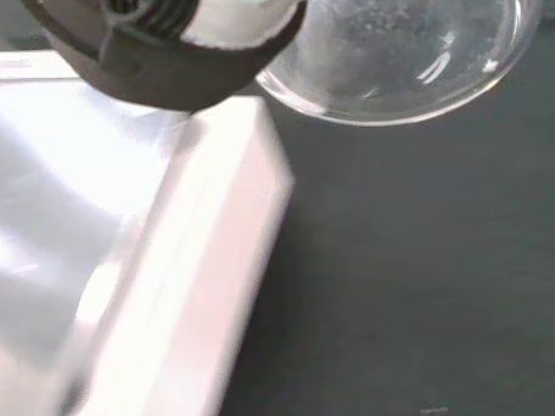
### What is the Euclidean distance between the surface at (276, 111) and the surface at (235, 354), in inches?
I get 5.2 inches.

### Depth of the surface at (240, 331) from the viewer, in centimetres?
26.9 centimetres from the camera.

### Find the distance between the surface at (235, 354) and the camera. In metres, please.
0.264 metres or so.

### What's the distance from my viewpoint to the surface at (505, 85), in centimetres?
Roughly 33.3 centimetres from the viewpoint.

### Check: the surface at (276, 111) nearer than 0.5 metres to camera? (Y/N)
Y

